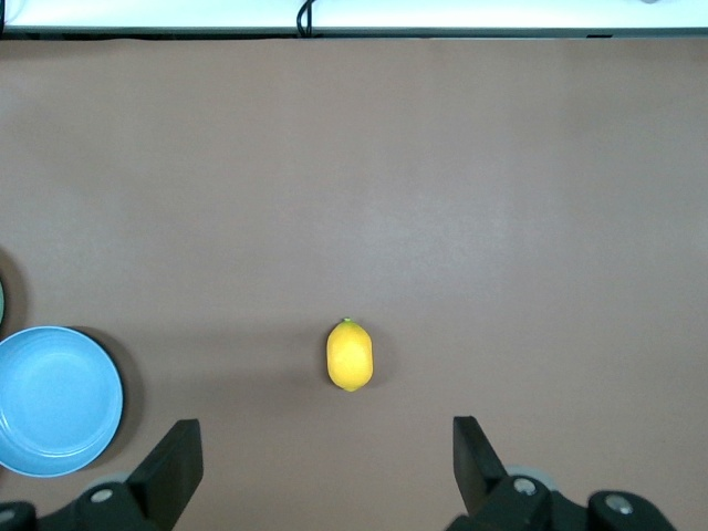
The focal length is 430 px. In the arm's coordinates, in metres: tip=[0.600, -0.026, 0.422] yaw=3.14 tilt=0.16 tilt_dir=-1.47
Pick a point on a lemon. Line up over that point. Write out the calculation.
Lemon: at (350, 358)
Spot straight below the gripper: (350, 325)
Error right in the image: about -0.001 m
Error up in the image: about -0.038 m
Image right, in the arm's axes = (cos(yaw), sin(yaw)) = (cos(3.14), sin(3.14)) = (-1.000, 0.002)
Image up, in the arm's axes = (-sin(yaw), cos(yaw)) = (-0.002, -1.000)
Move = error right * image right + error up * image up = -0.001 * (-1.000, 0.002) + (-0.038) * (-0.002, -1.000) = (0.001, 0.038) m
Goal = tip + move = (0.600, -0.026) + (0.001, 0.038) = (0.601, 0.012) m
Length of the move = sqrt(0.001^2 + 0.038^2) = 0.038 m
Already lined up (within 0.02 m)? 0.038 >= 0.02, so no
